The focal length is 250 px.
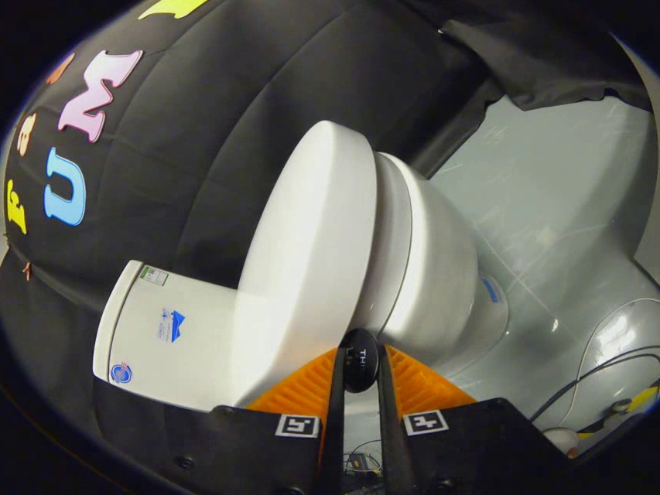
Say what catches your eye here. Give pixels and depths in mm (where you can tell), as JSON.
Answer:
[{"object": "tank", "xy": [165, 336], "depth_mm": 416}, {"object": "small black round knob", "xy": [359, 367]}, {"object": "glossy grey floor", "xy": [552, 213], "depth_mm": 431}]

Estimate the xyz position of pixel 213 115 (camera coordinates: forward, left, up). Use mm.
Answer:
(578, 364, 439)

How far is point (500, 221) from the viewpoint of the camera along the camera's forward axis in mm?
579

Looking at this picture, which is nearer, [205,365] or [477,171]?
[205,365]

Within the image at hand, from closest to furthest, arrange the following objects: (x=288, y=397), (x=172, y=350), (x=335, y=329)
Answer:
1. (x=288, y=397)
2. (x=335, y=329)
3. (x=172, y=350)

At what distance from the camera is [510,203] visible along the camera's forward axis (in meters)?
0.562

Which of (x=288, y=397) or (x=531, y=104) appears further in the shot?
(x=531, y=104)

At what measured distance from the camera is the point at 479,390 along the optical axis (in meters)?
0.417

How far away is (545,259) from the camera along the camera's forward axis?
1.395 feet

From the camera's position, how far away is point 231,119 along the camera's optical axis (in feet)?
1.983

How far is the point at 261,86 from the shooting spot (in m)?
0.556

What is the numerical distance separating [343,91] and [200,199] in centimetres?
59.9

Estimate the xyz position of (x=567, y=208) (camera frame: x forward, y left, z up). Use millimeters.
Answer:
(390, -577, 106)

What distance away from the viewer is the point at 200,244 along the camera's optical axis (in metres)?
0.836

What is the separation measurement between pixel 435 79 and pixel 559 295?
883mm

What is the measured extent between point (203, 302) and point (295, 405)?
1.814 ft

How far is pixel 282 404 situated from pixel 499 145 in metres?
0.952

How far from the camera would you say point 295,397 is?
0.092m
